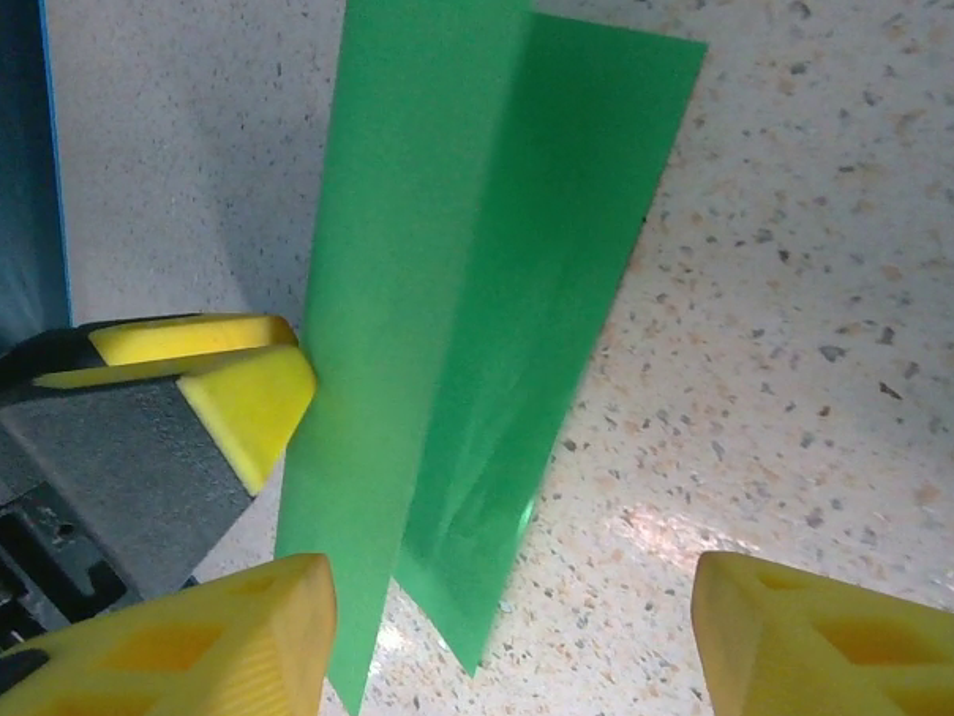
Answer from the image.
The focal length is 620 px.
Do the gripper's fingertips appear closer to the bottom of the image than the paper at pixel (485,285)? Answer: Yes.
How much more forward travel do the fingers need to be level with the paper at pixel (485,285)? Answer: I'd say 10.4 cm.
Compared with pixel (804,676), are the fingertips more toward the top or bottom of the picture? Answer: The fingertips are closer to the top edge than pixel (804,676).
